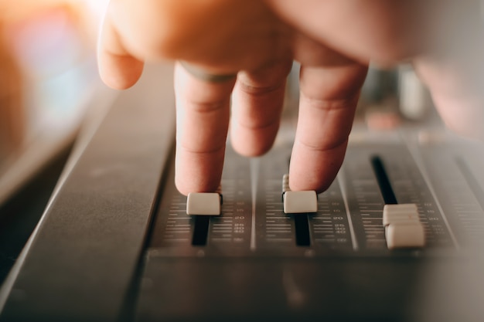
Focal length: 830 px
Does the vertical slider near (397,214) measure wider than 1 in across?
No
